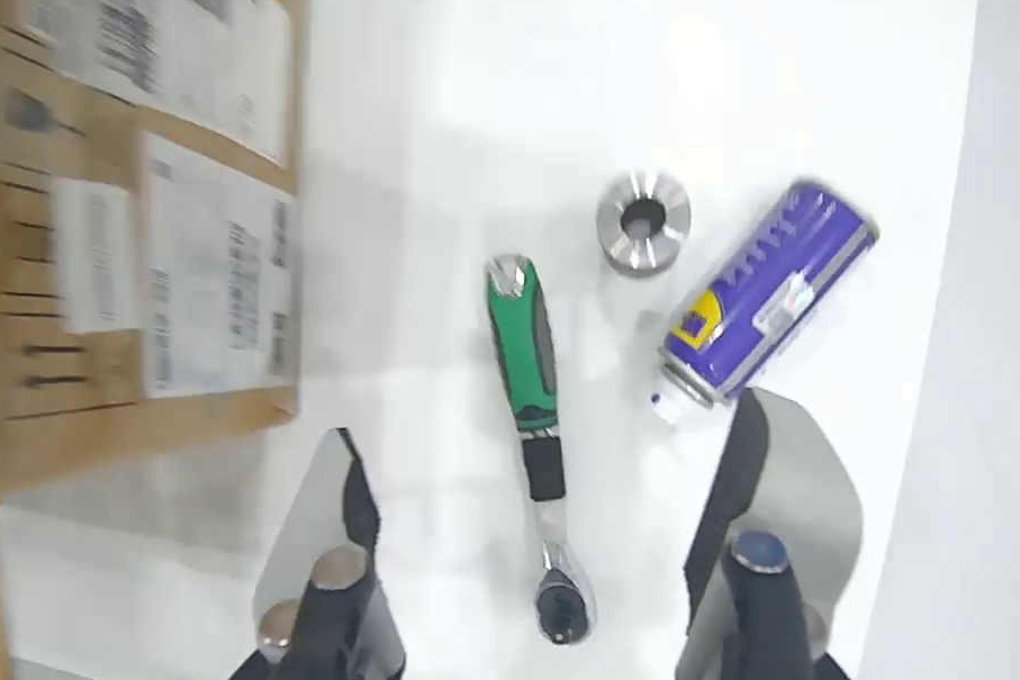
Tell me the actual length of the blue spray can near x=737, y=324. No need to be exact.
12 centimetres

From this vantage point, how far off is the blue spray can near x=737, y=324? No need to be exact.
23 centimetres

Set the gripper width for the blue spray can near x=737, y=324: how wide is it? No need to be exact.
4 centimetres

